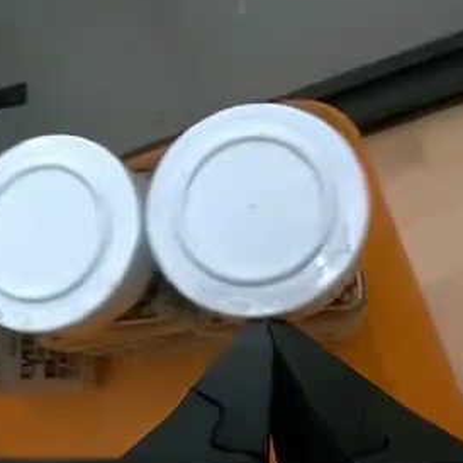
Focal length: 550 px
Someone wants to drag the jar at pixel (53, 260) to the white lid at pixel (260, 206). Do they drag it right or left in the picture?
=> Right.
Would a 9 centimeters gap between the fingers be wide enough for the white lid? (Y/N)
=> Y.
